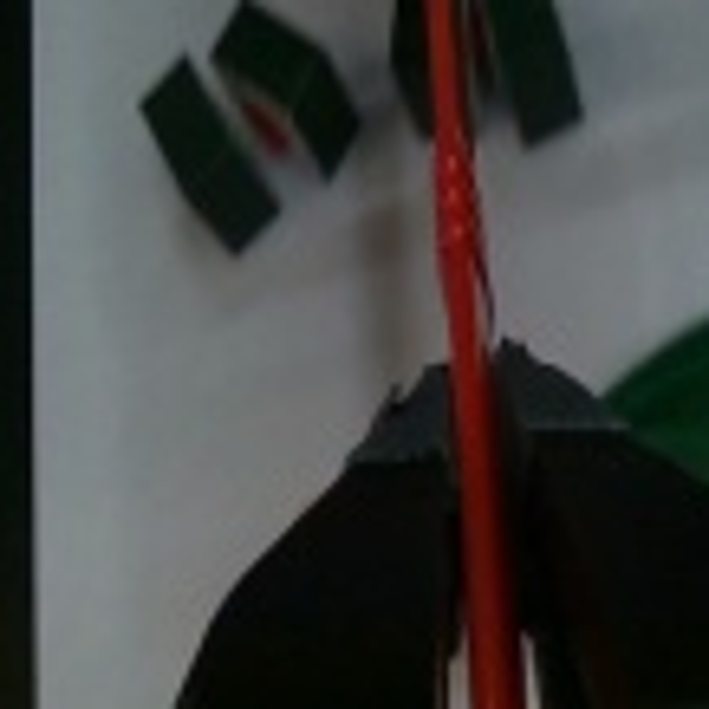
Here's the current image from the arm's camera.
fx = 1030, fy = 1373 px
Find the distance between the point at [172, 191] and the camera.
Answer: 36.3 centimetres
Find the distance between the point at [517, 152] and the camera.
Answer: 32.2 centimetres
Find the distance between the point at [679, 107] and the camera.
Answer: 30.8 centimetres
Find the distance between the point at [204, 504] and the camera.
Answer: 32.4 centimetres
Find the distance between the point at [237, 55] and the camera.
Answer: 32.4 centimetres
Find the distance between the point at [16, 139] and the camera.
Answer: 39.7 centimetres
